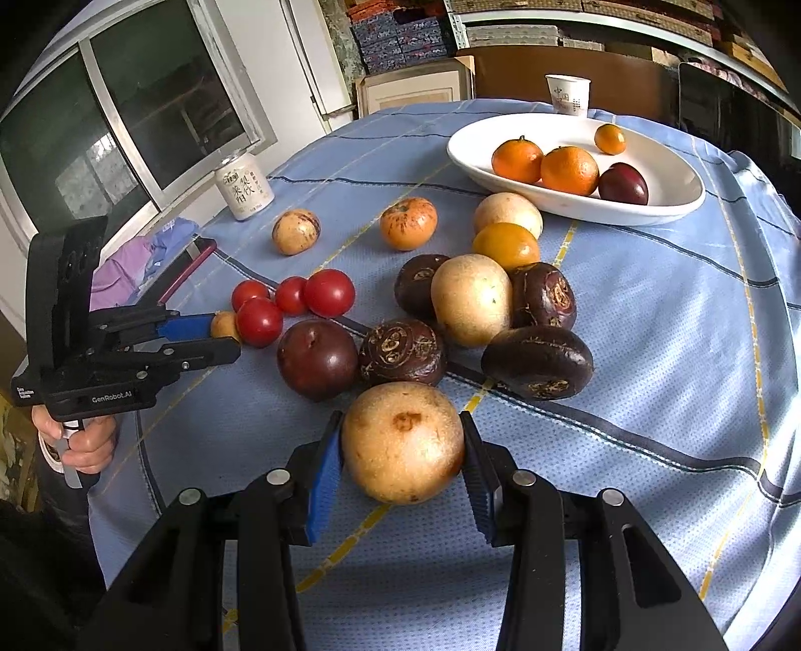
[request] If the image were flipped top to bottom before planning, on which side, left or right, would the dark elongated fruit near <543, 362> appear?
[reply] right
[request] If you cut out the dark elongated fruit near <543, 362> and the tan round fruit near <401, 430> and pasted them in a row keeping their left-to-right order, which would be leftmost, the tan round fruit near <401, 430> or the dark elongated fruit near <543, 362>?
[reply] the tan round fruit
